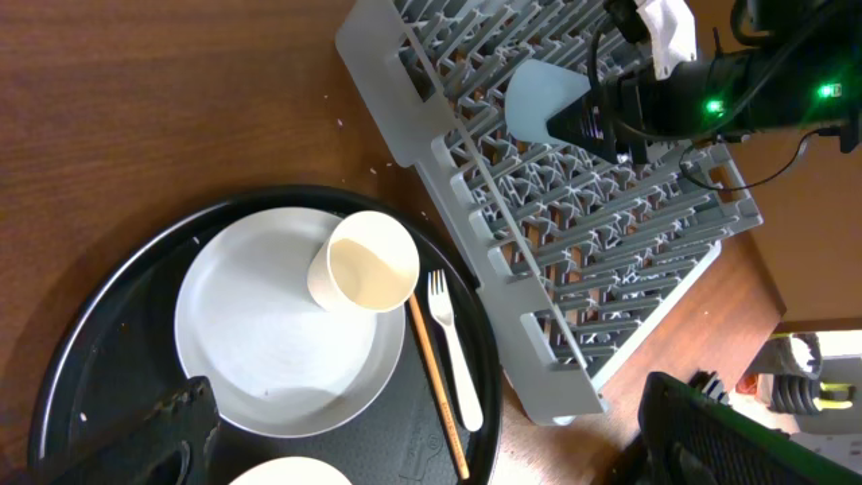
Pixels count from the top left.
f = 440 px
Which half of the photo should I crop off to remove the part of the shallow black tray near (115, 369), left or right?
left

Suppose the right side of the image were blacked out. Would the part of the shallow black tray near (115, 369) be hidden?
no

